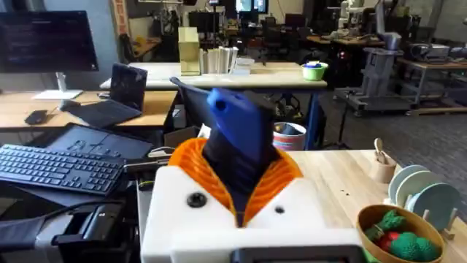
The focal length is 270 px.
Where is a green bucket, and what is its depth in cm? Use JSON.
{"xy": [314, 73], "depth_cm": 221.8}
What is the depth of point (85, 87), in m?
2.325
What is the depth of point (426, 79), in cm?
370.4
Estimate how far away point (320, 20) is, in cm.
561.6
